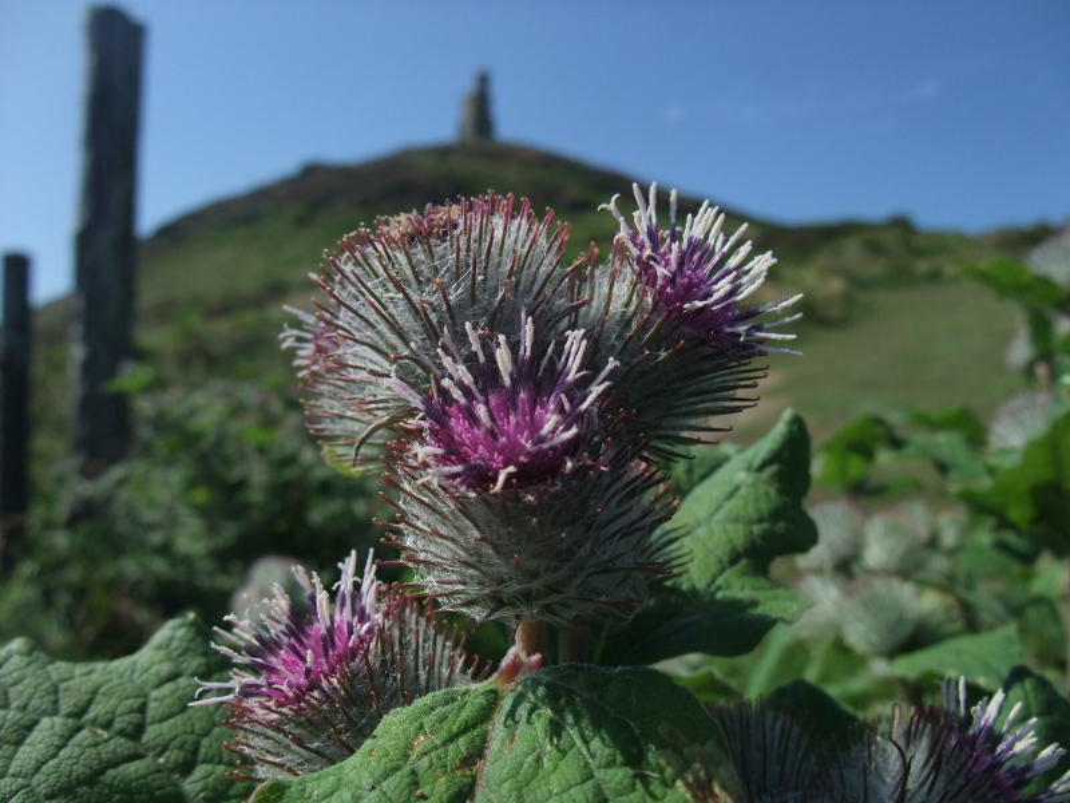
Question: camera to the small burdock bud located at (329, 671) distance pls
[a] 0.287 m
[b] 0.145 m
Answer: b

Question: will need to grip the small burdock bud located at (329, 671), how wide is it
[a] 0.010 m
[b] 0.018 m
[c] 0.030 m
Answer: c

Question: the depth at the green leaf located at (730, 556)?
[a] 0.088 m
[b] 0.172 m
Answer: b

